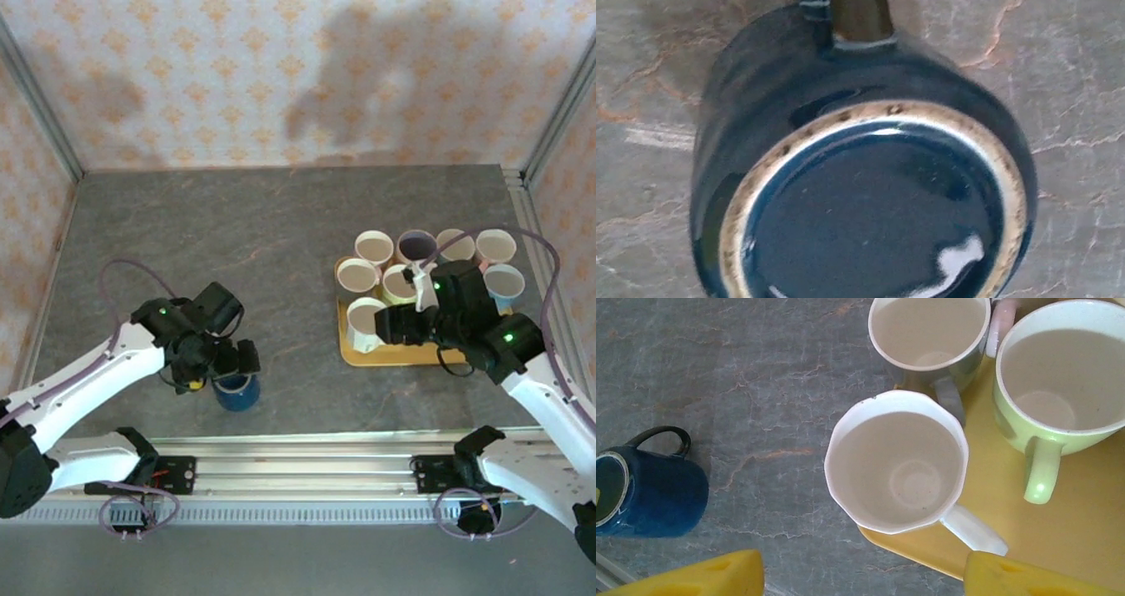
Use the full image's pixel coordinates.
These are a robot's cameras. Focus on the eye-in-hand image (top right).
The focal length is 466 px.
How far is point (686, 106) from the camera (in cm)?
16.9
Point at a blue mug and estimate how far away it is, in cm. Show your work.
Location: (866, 224)
Edge pixels: (691, 243), (948, 63)
Span in pixels = √((948 − 691)² + (243 − 63)²) = 314 px
Actual span ≈ 6.8 cm
Depth = focal length × actual span ÷ span in pixels = 466 × 6.8 ÷ 314 = 10.1 cm
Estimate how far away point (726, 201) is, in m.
0.093
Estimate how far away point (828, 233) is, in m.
0.101
